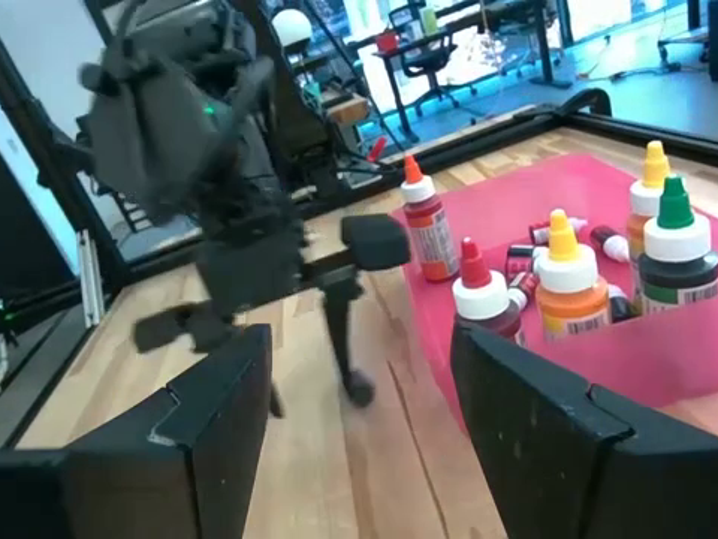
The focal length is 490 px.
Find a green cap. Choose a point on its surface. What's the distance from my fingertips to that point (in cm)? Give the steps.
Where the fingertips would meet: at (374, 354), depth: about 10.9 cm
Green cap: at (675, 217), depth: about 23.1 cm
Forward = object depth - fingertip depth = 23.1 - 10.9 = 12.2 cm
Right of the fingertips: about 15.6 cm
Down from the fingertips: about -4.4 cm
Distance = sqrt(forward^2 + right^2 + down^2) = sqrt(12.2^2 + 15.6^2 + (-4.4)^2) = 20.3 cm
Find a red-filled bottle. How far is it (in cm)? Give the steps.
Location: (436, 252)
Edge pixels: (407, 156), (444, 279)
Size in the image = sqrt((444 - 407)^2 + (279 - 156)^2) = 128 px
Actual size: about 11.8 cm
Depth = focal length * actual size / size in the image = 490 * 11.8 / 128 = 45.2 cm
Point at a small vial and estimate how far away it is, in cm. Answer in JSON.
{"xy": [608, 240], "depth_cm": 38.9}
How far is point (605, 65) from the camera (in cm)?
354.6
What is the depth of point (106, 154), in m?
0.234
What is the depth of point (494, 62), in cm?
379.6
